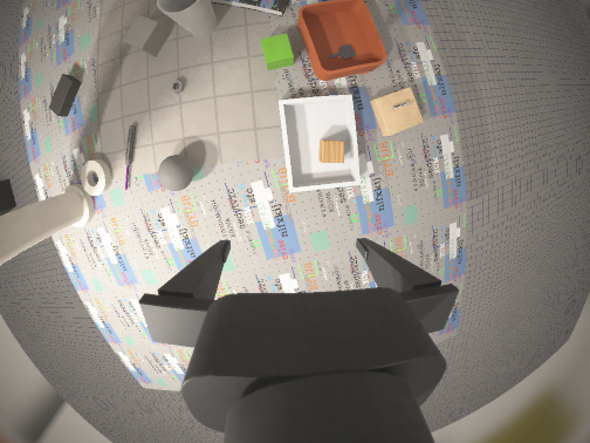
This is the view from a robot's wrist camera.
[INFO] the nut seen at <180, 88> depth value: 32.9 centimeters.
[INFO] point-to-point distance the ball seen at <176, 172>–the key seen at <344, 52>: 31.9 centimeters.
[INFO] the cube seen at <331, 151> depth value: 34.8 centimeters.
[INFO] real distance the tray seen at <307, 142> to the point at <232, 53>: 18.9 centimeters.
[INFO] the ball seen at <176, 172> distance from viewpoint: 32.9 centimeters.
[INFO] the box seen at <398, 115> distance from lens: 34.3 centimeters.
